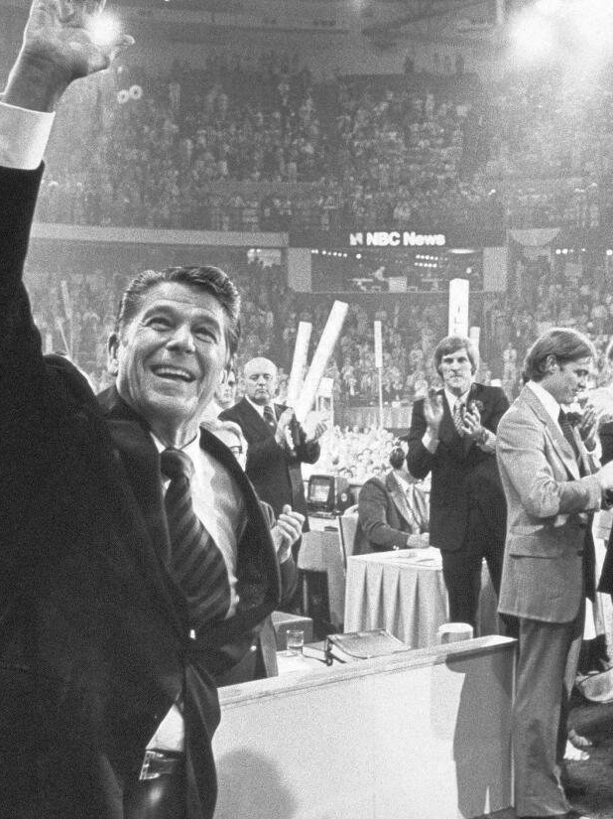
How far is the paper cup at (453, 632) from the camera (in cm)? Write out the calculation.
Edges: (437, 635), (474, 629)
True size: about 11.4 cm
Apparent size = sqrt((474 - 437)^2 + (635 - 629)^2) = 37 px
Focal length: about 1090 px
Distance from the camera = focal length * true size / apparent size = 1090 * 11.4 / 37 = 335.8 cm
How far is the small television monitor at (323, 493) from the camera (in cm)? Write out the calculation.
Edges: (321, 474), (321, 512)
True size: about 23.2 cm
Apparent size = 512 - 474 = 38 px
Distance from the camera = focal length * true size / apparent size = 1090 * 23.2 / 38 = 665.5 cm
